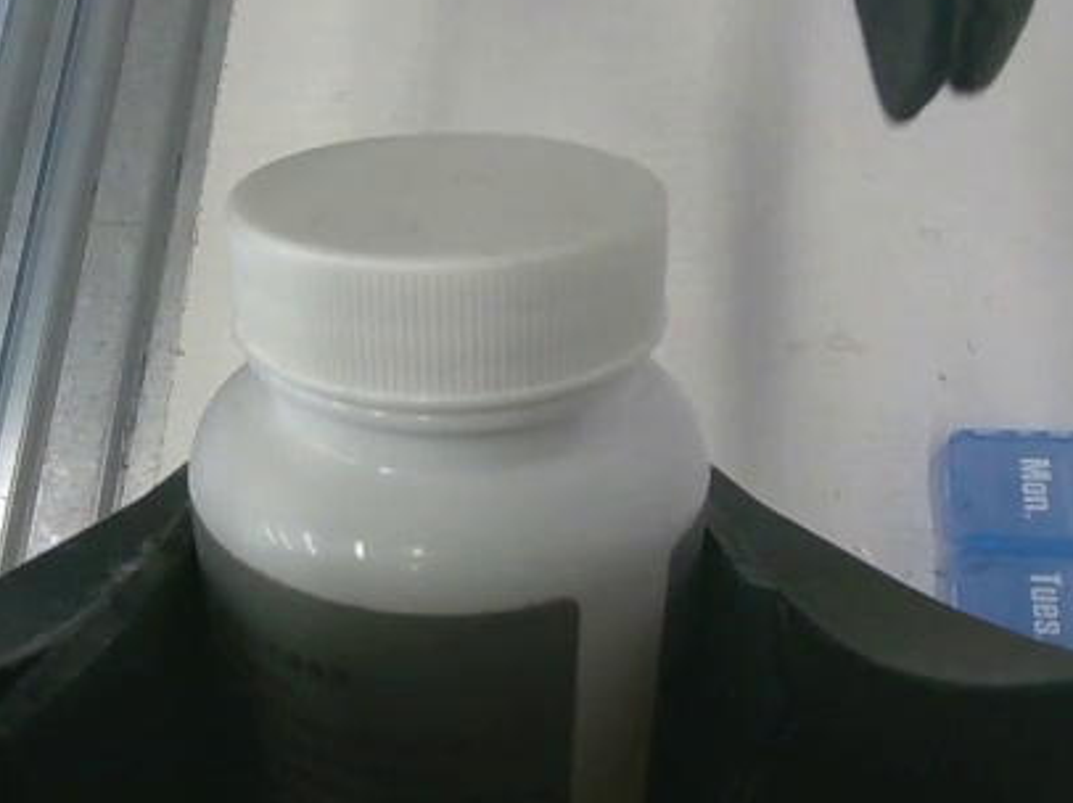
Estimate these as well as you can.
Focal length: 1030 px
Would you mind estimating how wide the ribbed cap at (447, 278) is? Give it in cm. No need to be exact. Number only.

4

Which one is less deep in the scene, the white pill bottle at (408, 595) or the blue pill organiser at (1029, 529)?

white pill bottle

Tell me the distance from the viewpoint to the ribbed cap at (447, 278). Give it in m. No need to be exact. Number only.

0.08

